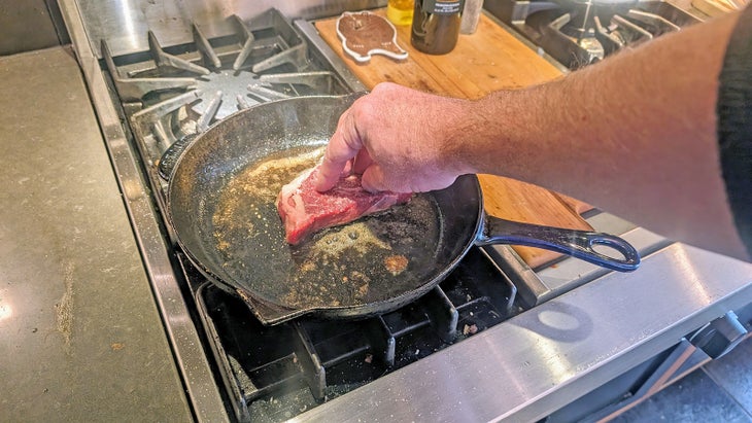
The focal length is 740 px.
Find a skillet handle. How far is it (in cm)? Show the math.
Position in the image: (561, 243)
Endpoints: (483, 226), (638, 257)
Span in the image = √((638 - 483)² + (257 - 226)²) = 158 px
True span ≈ 13.4 cm
Depth = focal length × true span / span in the image = 740 × 13.4 / 158 = 62.8 cm
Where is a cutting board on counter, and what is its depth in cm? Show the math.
Position in the image: (473, 82)
Endpoints: (382, 10), (578, 228)
Span in the image = √((578 - 382)² + (228 - 10)²) = 293 px
True span ≈ 34.9 cm
Depth = focal length × true span / span in the image = 740 × 34.9 / 293 = 88.1 cm
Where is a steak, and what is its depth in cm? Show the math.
Position in the image: (328, 204)
Endpoints: (277, 210), (411, 194)
Span in the image = √((411 - 277)² + (210 - 194)²) = 135 px
True span ≈ 12.4 cm
Depth = focal length × true span / span in the image = 740 × 12.4 / 135 = 68.0 cm
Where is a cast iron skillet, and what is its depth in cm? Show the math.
Position in the image: (332, 256)
Endpoints: (171, 195), (633, 269)
Span in the image = √((633 - 171)² + (269 - 195)²) = 468 px
True span ≈ 42.7 cm
Depth = focal length × true span / span in the image = 740 × 42.7 / 468 = 67.5 cm
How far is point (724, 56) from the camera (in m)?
0.424
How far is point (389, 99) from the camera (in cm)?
63.8
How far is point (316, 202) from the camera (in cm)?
67.1
